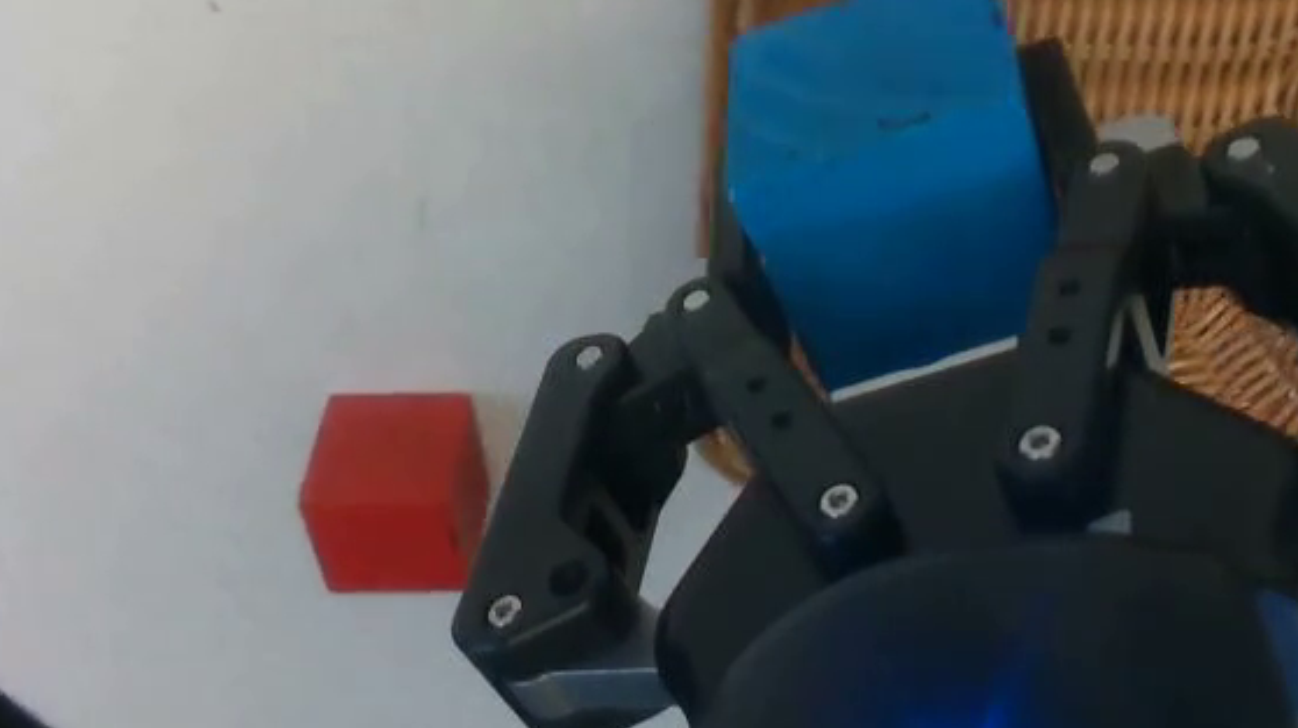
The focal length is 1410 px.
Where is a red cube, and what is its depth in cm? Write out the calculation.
Pixel: (394, 496)
Edge pixels: (394, 396), (394, 591)
Apparent size = 591 - 396 = 195 px
Real size ≈ 6.7 cm
Depth = focal length × real size / apparent size = 1410 × 6.7 / 195 = 48.4 cm
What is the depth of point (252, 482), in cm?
52.5
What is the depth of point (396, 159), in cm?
42.8
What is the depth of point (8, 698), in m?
0.62
